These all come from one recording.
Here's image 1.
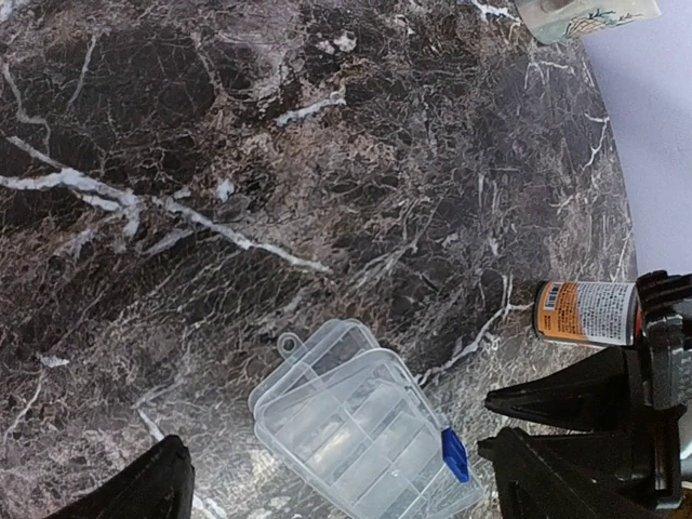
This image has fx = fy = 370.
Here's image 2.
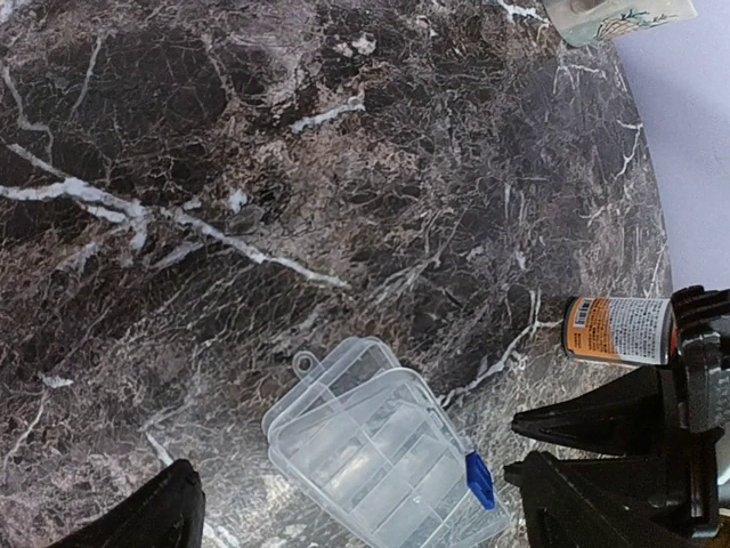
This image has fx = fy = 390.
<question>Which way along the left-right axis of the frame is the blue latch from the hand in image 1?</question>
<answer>right</answer>
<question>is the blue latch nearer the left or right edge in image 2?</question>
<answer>right</answer>
